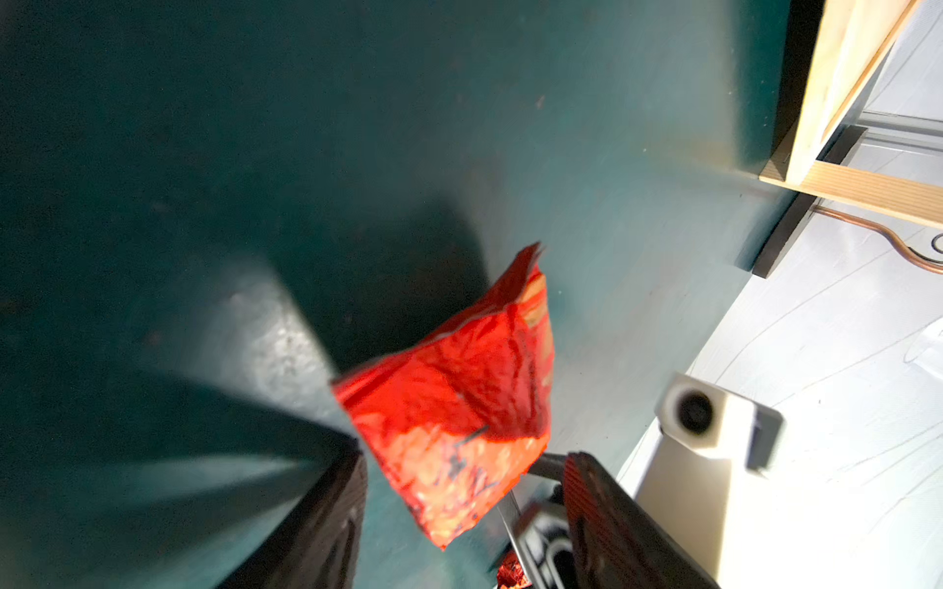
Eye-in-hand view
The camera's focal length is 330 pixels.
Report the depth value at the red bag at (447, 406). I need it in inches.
3.1in

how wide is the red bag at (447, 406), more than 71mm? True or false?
false

